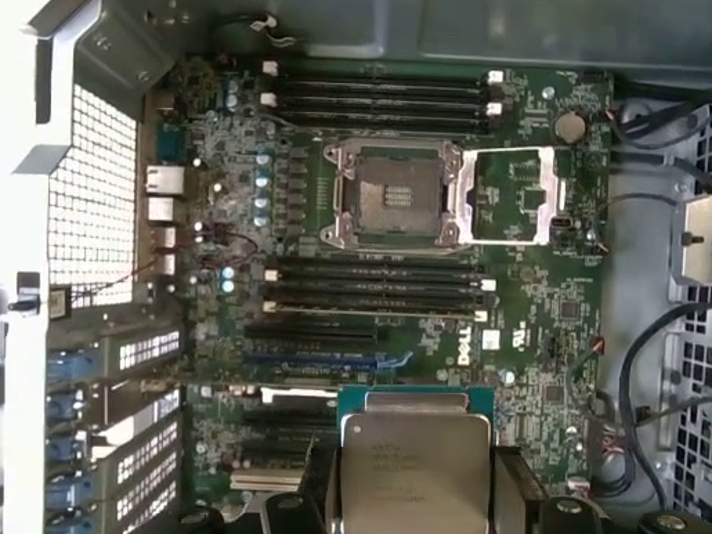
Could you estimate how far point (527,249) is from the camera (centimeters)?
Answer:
Close to 37.3 centimeters.
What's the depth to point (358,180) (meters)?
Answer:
About 0.374 meters from the camera.
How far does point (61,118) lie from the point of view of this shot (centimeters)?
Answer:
Depth: 24.6 centimeters.
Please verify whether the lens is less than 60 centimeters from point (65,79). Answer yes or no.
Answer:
Yes
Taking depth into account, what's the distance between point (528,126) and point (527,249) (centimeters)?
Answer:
About 8.4 centimeters apart.
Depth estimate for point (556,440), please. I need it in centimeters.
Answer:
Its depth is about 37.1 centimeters.
